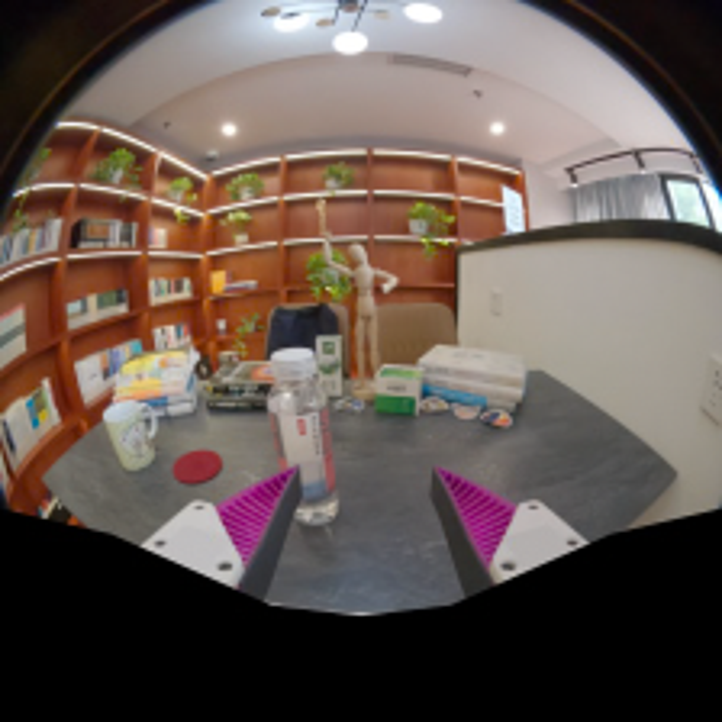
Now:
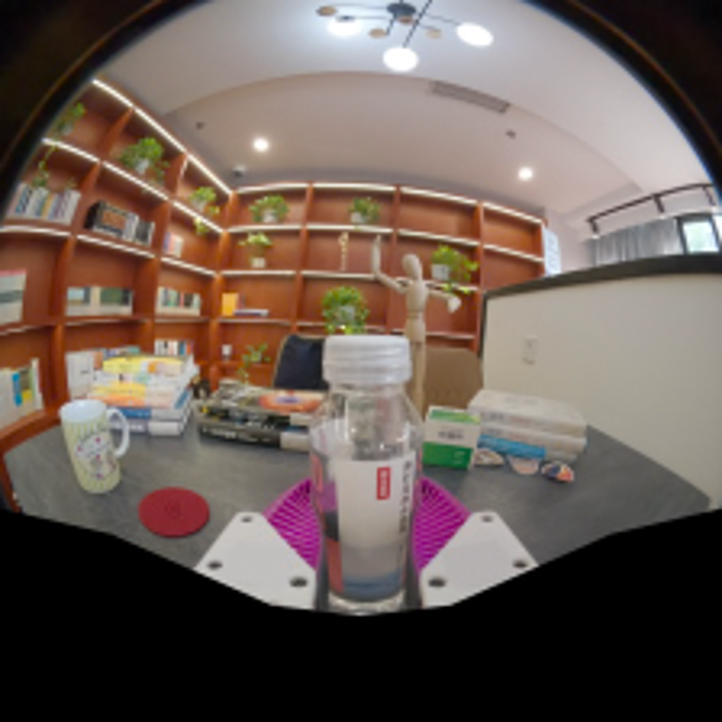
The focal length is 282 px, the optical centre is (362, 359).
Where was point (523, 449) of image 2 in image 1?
[467, 398]
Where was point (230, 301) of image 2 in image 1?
[219, 278]
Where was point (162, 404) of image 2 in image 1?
[176, 391]
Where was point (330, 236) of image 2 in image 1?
[307, 204]
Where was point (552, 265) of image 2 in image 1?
[515, 223]
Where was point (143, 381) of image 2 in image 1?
[157, 376]
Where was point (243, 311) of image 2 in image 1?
[232, 285]
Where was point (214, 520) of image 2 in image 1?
[226, 467]
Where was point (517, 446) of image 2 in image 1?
[461, 395]
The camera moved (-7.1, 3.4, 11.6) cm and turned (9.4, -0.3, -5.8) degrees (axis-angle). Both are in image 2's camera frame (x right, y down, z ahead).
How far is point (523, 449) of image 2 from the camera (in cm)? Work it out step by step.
In image 1: (467, 398)
Lens distortion: too large to triangulate
Depth by eye ≈ 39.9 cm
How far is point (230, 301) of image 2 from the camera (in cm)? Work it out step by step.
In image 1: (219, 278)
Lens distortion: too large to triangulate
Depth by eye ≈ 232.1 cm
